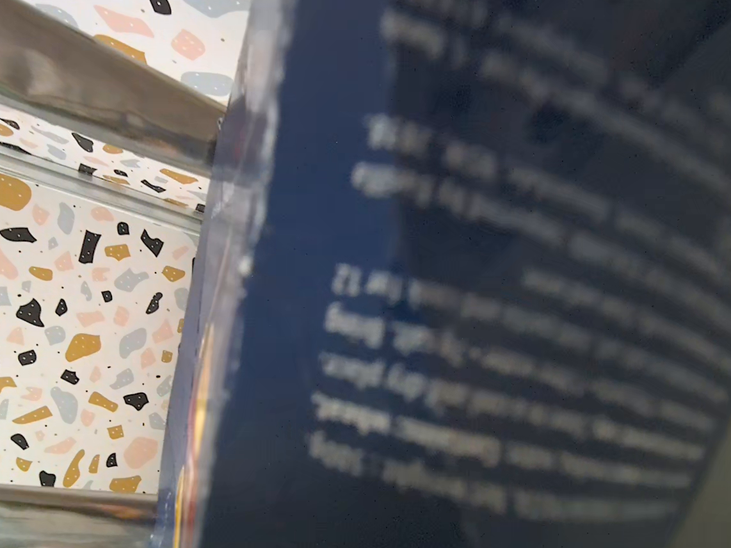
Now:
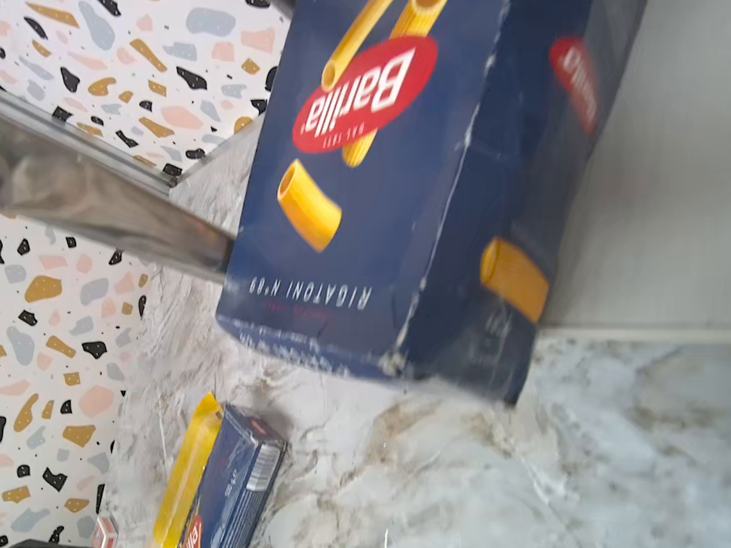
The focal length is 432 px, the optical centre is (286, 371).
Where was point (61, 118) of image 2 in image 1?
[86, 172]
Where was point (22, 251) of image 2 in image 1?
[60, 312]
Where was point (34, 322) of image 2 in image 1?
[75, 380]
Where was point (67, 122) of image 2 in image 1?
[94, 175]
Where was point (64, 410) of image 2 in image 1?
[110, 463]
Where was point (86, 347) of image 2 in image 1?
[127, 399]
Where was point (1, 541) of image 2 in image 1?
out of view
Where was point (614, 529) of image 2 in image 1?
out of view
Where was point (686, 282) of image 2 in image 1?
out of view
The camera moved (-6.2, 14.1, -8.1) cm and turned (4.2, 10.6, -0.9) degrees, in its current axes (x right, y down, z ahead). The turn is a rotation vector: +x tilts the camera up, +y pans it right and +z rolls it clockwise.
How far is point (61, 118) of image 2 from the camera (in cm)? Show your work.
In image 1: (86, 172)
Lens distortion: small, but non-square pixels can throw off triangulation
Depth ≈ 72.6 cm
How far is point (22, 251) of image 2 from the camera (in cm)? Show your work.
In image 1: (60, 312)
Lens distortion: small, but non-square pixels can throw off triangulation
Depth ≈ 73.9 cm
